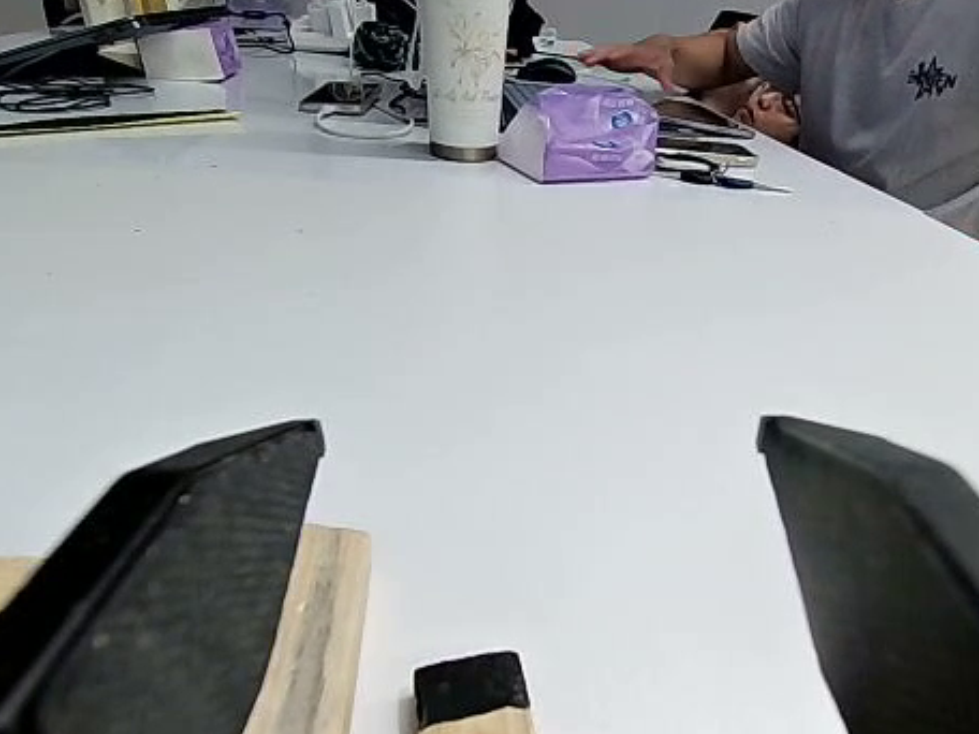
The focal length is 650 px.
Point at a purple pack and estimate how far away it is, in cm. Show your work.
Position in the image: (580, 134)
Edges: (505, 133), (655, 133)
Span in the image = 655 − 505 = 150 px
Physical span ≈ 13.1 cm
Depth = focal length × physical span / span in the image = 650 × 13.1 / 150 = 56.8 cm
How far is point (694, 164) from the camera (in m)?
0.63
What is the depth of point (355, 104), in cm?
73.1
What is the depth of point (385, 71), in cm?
93.5
